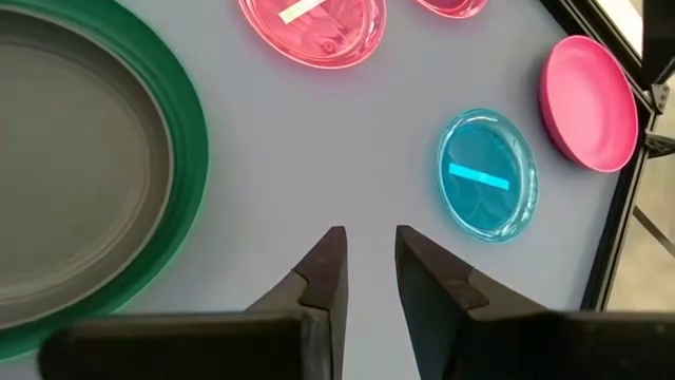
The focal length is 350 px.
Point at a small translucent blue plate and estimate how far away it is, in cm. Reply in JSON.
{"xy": [488, 174], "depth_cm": 41.3}
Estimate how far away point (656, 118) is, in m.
0.560
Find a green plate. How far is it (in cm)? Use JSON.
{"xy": [99, 19], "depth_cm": 24.6}
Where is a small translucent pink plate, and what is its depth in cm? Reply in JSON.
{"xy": [324, 32], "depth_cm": 35.2}
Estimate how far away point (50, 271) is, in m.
0.227
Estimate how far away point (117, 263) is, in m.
0.241
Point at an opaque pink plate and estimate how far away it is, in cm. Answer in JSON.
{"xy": [586, 99], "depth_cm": 51.4}
